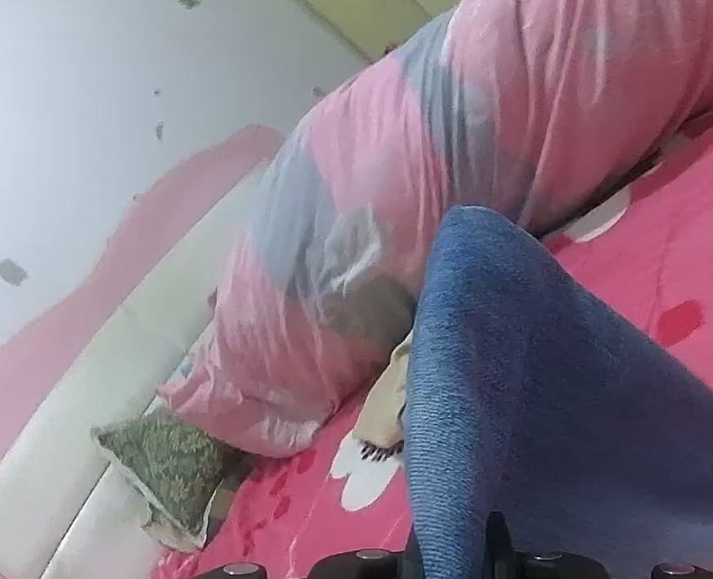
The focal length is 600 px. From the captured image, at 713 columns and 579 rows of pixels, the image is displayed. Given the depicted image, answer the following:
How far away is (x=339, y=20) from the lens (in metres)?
2.235

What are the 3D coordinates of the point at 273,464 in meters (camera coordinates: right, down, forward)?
(-0.141, 0.280, 0.961)

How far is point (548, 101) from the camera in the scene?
1.905ft

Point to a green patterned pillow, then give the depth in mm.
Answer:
(171,467), 982 mm

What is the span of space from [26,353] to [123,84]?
882mm

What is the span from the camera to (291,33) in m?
2.143

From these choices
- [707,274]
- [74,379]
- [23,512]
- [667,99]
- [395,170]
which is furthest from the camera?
[74,379]

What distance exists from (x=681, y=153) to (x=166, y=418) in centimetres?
92.9

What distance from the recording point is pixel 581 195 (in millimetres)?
657

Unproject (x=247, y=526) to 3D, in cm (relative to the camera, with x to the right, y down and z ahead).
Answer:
(-17.3, 34.8, 85.5)

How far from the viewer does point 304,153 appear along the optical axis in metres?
0.742

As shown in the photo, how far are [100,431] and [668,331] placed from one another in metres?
1.009

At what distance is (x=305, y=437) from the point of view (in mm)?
896

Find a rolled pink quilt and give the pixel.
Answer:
(626, 36)

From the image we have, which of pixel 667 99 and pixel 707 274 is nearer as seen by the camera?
pixel 707 274

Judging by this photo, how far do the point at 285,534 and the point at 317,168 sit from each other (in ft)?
1.514

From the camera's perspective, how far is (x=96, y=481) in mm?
1080

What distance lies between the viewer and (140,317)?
4.280 ft

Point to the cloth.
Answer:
(512, 394)

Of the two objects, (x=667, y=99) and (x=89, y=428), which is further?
(x=89, y=428)
